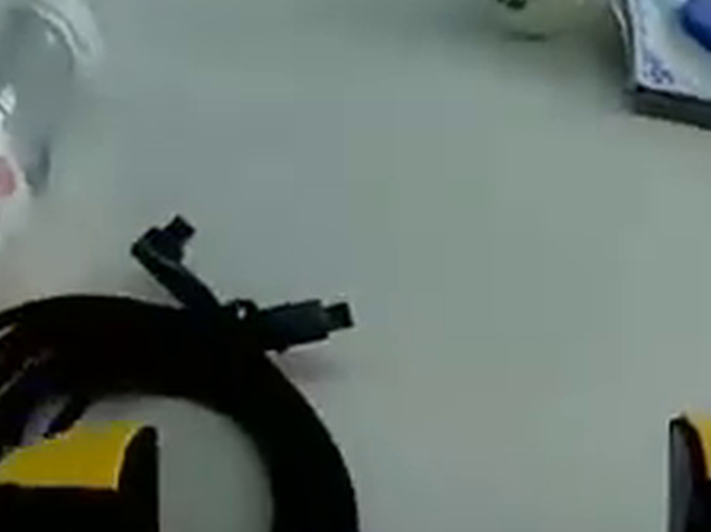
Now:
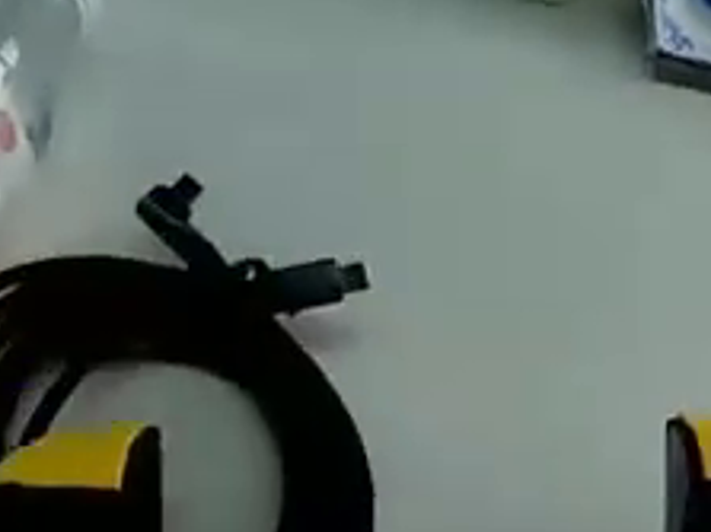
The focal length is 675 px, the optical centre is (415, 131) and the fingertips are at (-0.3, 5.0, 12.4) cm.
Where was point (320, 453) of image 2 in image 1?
[309, 482]
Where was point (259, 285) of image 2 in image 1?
[250, 323]
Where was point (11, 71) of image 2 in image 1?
[9, 117]
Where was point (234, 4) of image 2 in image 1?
[225, 44]
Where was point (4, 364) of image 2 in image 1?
[9, 398]
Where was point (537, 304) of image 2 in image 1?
[520, 334]
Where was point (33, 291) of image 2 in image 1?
[32, 330]
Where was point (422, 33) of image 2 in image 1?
[407, 68]
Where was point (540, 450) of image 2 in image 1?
[525, 474]
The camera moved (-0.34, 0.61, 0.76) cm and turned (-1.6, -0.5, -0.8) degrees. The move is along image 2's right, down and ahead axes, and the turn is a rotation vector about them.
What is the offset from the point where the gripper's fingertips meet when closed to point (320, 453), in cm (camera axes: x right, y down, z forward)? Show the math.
Same point in image 1: (309, 482)
Lens distortion: too large to triangulate
Depth ~ 13.5 cm
Right of the camera ~ -2.1 cm
Down from the camera ~ 7.1 cm
Offset = (right, down, depth) - fingertips = (-2.1, 7.1, 13.5) - (-0.3, 5.0, 12.4) = (-1.8, 2.1, 1.1) cm
Is that point where the fingertips would close? no
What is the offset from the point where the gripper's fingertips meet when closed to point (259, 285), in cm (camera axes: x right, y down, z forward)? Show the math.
Same point in image 1: (250, 323)
Lens distortion: too large to triangulate
Depth ~ 15.2 cm
Right of the camera ~ -3.6 cm
Down from the camera ~ 3.6 cm
Offset = (right, down, depth) - fingertips = (-3.6, 3.6, 15.2) - (-0.3, 5.0, 12.4) = (-3.3, -1.4, 2.8) cm
Is that point where the fingertips would close? no
